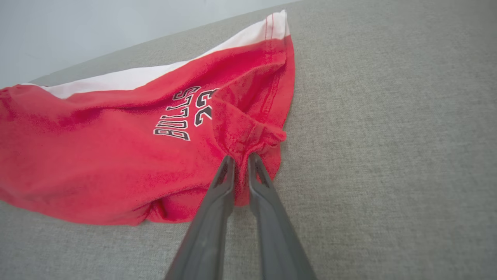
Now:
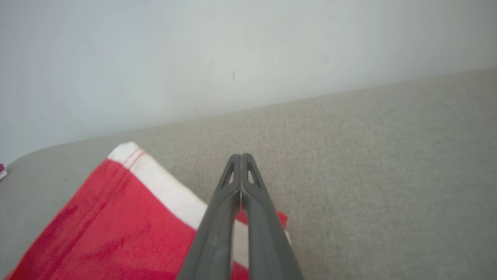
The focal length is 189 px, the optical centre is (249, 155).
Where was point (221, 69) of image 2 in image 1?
out of view
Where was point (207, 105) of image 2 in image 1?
[179, 30]
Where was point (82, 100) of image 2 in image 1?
[59, 27]
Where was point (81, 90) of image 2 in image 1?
[57, 16]
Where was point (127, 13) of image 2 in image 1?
out of view
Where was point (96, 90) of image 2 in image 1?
[72, 16]
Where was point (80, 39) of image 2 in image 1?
out of view
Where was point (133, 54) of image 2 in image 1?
out of view
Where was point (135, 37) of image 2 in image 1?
out of view
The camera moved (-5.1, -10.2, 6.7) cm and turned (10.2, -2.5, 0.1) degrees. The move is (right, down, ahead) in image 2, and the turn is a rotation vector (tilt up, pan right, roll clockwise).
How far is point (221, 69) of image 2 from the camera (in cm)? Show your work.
In image 1: out of view, so can't triangulate
Estimated depth ≈ 37.8 cm
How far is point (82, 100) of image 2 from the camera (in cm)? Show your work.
In image 1: (59, 27)
Lens distortion: too large to triangulate
Estimated depth ≈ 46.0 cm
